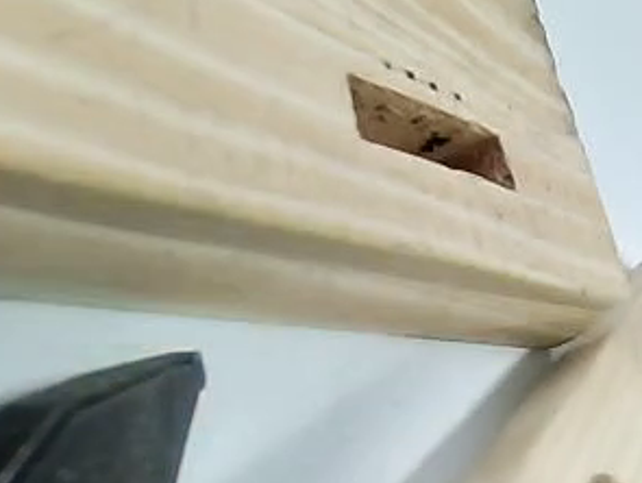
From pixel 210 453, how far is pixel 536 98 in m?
0.121

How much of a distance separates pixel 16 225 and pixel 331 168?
0.043 m

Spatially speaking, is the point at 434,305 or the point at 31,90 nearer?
the point at 31,90

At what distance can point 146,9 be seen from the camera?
103 mm

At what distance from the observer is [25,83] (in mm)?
88

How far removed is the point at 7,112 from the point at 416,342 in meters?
0.087

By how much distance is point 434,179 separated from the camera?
0.123 metres

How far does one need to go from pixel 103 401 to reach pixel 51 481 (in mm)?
10

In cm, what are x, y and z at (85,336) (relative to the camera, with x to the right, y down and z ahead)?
(-3.4, 1.4, 10.7)

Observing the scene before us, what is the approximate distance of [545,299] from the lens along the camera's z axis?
0.445ft

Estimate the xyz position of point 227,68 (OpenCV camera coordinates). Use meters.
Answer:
(-0.013, -0.026, 0.106)

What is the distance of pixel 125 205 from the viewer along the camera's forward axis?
0.092 m

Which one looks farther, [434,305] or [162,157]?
[434,305]

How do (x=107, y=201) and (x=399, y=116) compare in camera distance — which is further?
(x=399, y=116)

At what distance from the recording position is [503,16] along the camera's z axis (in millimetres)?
186

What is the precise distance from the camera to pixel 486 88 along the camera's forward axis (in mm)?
156

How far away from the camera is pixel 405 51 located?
14.1cm

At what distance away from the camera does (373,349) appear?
133 mm

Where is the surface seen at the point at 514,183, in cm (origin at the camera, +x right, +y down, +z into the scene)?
(4.2, -1.3, 14.1)
